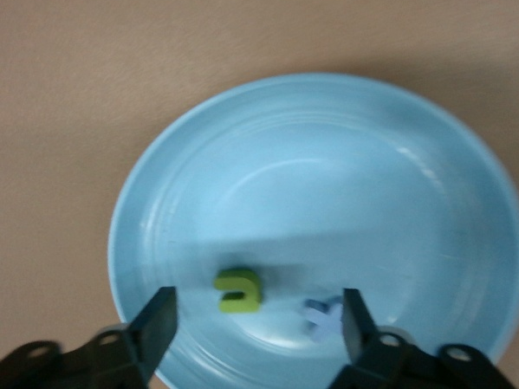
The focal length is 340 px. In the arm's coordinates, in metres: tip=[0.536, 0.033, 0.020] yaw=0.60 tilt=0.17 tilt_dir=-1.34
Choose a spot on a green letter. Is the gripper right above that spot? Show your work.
Green letter: pixel (239, 289)
Spot straight below the gripper: (263, 290)
Offset right in the image ≈ -0.013 m
Offset up in the image ≈ 0.003 m
Image right, in the arm's axes = (cos(yaw), sin(yaw)) = (cos(0.60), sin(0.60)) = (0.825, 0.565)
Image up, in the arm's axes = (-sin(yaw), cos(yaw)) = (-0.565, 0.825)
Move = offset right · image right + offset up · image up = -0.013 · (0.825, 0.565) + 0.003 · (-0.565, 0.825) = (-0.012, -0.005) m
Goal = tip + move = (0.536, 0.033) + (-0.012, -0.005) = (0.524, 0.028) m
Distance to move = √((-0.012)² + (-0.005)²) = 0.013 m
Lined up (within 0.02 m)? 0.013 < 0.02, so yes
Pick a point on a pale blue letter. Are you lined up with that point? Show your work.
Pale blue letter: pixel (321, 317)
Spot straight below the gripper: (263, 290)
Offset right in the image ≈ 0.031 m
Offset up in the image ≈ -0.014 m
Image right, in the arm's axes = (cos(yaw), sin(yaw)) = (cos(0.60), sin(0.60)) = (0.825, 0.565)
Image up, in the arm's axes = (-sin(yaw), cos(yaw)) = (-0.565, 0.825)
Move = offset right · image right + offset up · image up = 0.031 · (0.825, 0.565) + (-0.014) · (-0.565, 0.825) = (0.033, 0.006) m
Goal = tip + move = (0.536, 0.033) + (0.033, 0.006) = (0.569, 0.039) m
Distance to move = √(0.033² + 0.006²) = 0.034 m
Lined up (within 0.02 m)? 0.034 ≥ 0.02, so no
